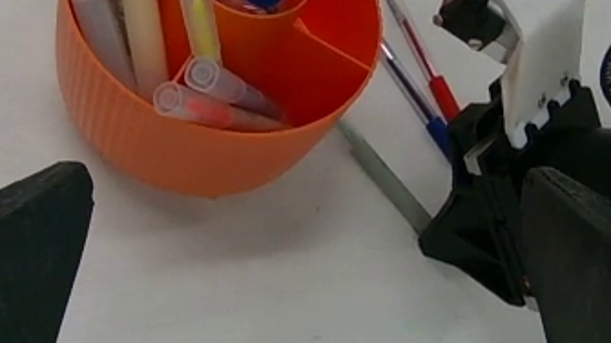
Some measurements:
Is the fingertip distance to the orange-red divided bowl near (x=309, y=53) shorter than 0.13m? Nope.
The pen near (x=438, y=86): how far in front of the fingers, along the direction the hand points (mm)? 214
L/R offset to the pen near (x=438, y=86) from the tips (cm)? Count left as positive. -7.5
